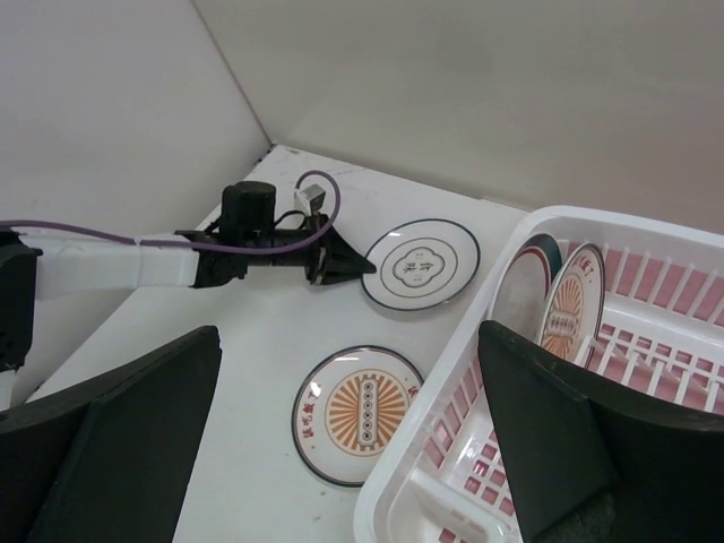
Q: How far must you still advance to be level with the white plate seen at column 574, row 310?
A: To be level with the white plate seen at column 574, row 310, the gripper must still advance 19.7 centimeters.
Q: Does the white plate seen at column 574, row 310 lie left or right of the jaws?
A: In the photo, the white plate seen at column 574, row 310 is found to the right of the gripper.
